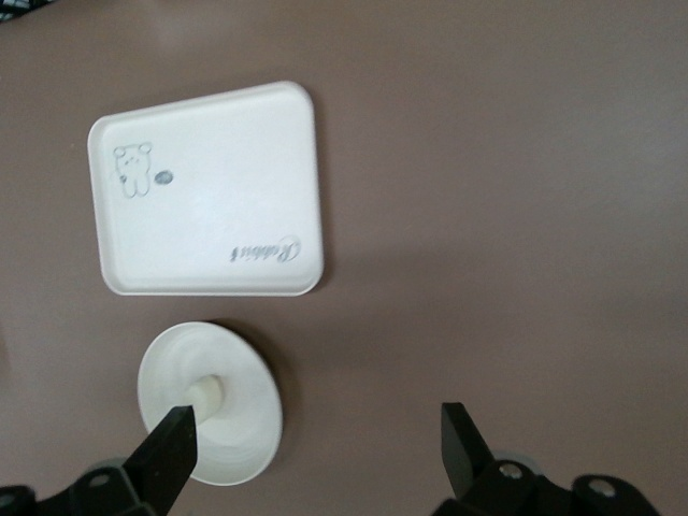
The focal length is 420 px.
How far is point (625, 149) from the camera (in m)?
0.336
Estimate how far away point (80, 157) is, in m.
0.528
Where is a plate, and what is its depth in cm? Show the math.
Position in the image: (248, 425)
Opposite edges: (154, 341), (270, 462)
Size in pixels = sqrt((270 - 154)^2 + (462 - 341)^2) = 168 px
True size ≈ 19.8 cm
Distance from the camera = focal length * true size / size in pixels = 420 * 19.8 / 168 = 49.5 cm
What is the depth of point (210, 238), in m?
0.473
